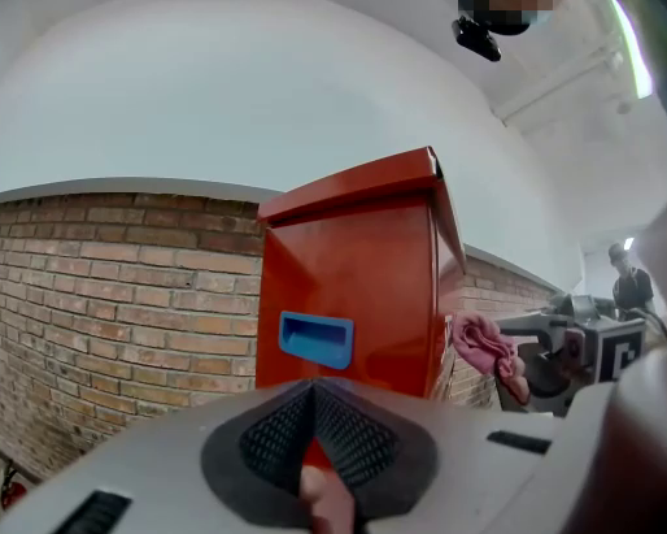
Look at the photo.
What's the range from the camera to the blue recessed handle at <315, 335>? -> About 0.157 metres from the camera.
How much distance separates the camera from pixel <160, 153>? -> 0.342 metres from the camera.
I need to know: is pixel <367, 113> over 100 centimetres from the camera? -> no
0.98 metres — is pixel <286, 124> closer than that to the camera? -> yes
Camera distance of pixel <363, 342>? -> Roughly 0.128 metres.
